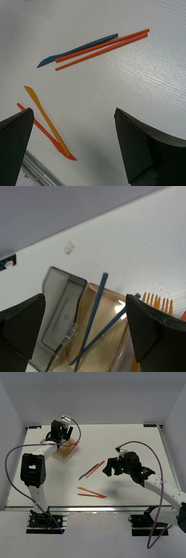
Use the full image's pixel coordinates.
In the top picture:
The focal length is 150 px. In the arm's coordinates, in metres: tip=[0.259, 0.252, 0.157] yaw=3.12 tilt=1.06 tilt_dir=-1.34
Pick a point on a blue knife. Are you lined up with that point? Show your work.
Blue knife: at (76, 50)
Where the gripper would land if it went straight down: (107, 113)
Gap right in the image ≈ -0.061 m
Gap up in the image ≈ 0.127 m
Image right, in the arm's axes = (cos(yaw), sin(yaw)) = (cos(3.12), sin(3.12)) = (-1.000, 0.022)
Image up, in the arm's axes = (-sin(yaw), cos(yaw)) = (-0.022, -1.000)
Move = gap right × image right + gap up × image up = -0.061 × (-1.000, 0.022) + 0.127 × (-0.022, -1.000) = (0.058, -0.128) m
Goal = tip + move = (0.259, 0.252) + (0.058, -0.128) = (0.317, 0.124) m
Distance to move = √(0.058² + (-0.128)²) = 0.141 m
Lined up (within 0.02 m)? 0.141 ≥ 0.02, so no
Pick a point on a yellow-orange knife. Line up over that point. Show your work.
Yellow-orange knife: at (45, 120)
Where the gripper would land if it went straight down: (107, 113)
Gap right in the image ≈ -0.135 m
Gap up in the image ≈ -0.018 m
Image right, in the arm's axes = (cos(yaw), sin(yaw)) = (cos(3.12), sin(3.12)) = (-1.000, 0.022)
Image up, in the arm's axes = (-sin(yaw), cos(yaw)) = (-0.022, -1.000)
Move = gap right × image right + gap up × image up = -0.135 × (-1.000, 0.022) + (-0.018) × (-0.022, -1.000) = (0.135, 0.015) m
Goal = tip + move = (0.259, 0.252) + (0.135, 0.015) = (0.394, 0.267) m
Distance to move = √(0.135² + 0.015²) = 0.136 m
Lined up before moving (within 0.02 m)? 0.136 ≥ 0.02, so no
